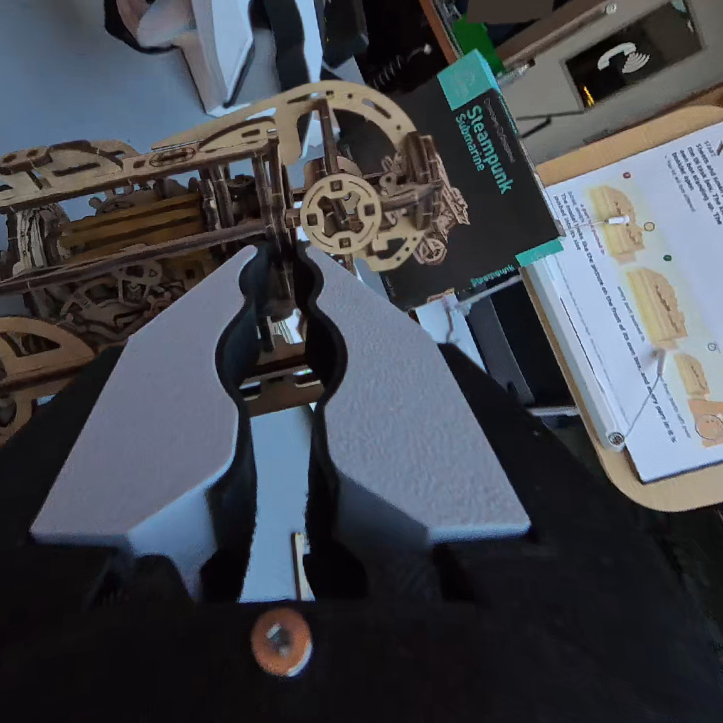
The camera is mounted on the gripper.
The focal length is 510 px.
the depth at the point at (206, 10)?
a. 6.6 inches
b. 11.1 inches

a

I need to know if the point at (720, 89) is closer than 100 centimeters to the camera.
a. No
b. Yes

a

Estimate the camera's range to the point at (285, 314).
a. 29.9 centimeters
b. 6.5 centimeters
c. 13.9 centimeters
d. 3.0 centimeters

c

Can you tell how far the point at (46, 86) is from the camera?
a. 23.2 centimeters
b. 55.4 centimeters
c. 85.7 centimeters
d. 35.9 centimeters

a

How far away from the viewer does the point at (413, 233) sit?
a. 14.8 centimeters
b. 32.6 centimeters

a

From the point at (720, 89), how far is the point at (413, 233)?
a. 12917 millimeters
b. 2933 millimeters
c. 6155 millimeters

b

